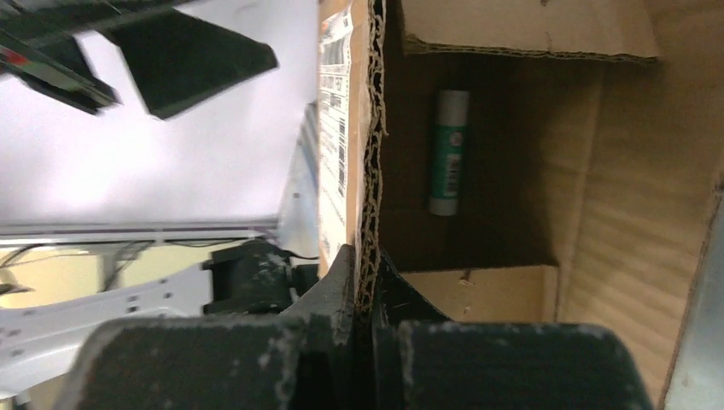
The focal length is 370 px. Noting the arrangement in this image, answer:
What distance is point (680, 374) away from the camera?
14.9 cm

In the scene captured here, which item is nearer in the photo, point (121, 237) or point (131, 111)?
point (131, 111)

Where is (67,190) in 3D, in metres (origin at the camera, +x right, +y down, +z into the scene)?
(-0.459, -0.023, 0.560)

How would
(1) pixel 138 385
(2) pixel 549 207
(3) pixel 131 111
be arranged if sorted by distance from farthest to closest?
(3) pixel 131 111
(2) pixel 549 207
(1) pixel 138 385

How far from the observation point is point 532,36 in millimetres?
140

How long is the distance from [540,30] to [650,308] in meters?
0.128

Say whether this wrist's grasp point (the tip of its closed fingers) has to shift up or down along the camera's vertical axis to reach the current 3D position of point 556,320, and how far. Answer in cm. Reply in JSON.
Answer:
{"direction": "down", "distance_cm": 4.7}

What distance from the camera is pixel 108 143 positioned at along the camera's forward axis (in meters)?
0.530

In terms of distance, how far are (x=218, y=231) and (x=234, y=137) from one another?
20.6 centimetres

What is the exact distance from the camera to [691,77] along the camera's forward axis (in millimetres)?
145

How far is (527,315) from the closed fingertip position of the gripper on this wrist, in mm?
120

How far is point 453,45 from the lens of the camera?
13.2cm

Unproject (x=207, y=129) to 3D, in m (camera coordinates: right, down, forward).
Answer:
(-0.243, -0.118, 0.565)

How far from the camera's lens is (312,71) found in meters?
0.549

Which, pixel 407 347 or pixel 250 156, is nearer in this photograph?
pixel 407 347

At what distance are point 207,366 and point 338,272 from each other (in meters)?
0.075

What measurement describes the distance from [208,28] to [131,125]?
0.398 meters

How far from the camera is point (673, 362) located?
15.2 cm

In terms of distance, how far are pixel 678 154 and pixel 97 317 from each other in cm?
41.2

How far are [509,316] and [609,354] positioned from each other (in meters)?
0.189

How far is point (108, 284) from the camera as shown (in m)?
0.682

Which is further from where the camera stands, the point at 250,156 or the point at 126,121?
the point at 250,156

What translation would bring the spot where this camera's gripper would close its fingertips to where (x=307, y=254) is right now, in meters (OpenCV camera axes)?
(-0.089, 0.058, 0.428)

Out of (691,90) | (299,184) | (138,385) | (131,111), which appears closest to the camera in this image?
(138,385)

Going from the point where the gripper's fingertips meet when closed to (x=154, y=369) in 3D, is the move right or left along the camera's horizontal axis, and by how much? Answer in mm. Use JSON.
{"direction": "left", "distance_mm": 18}

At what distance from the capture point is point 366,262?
0.321 feet

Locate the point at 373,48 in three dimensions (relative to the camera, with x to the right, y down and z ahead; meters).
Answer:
(0.002, -0.040, 0.092)
